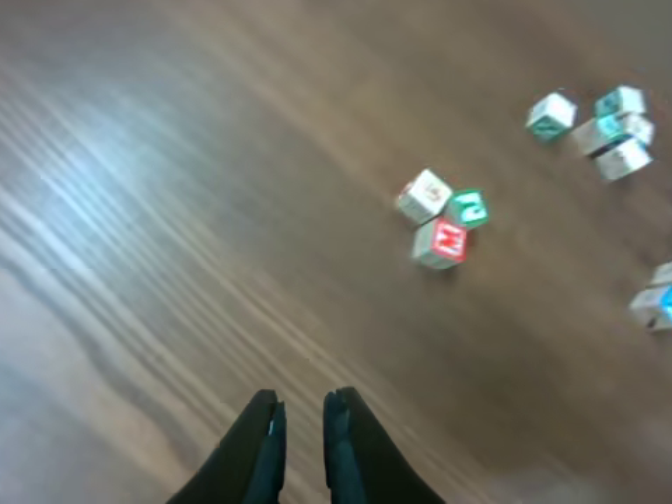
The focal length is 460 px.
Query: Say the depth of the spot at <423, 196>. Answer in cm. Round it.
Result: About 38 centimetres.
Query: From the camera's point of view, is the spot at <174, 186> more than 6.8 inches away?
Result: Yep.
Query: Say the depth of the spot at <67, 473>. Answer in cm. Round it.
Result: Around 27 centimetres.
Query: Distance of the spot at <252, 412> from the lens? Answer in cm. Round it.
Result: About 8 centimetres.
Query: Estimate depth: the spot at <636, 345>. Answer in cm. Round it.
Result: About 45 centimetres.
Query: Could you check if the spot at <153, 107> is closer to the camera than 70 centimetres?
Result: Yep.
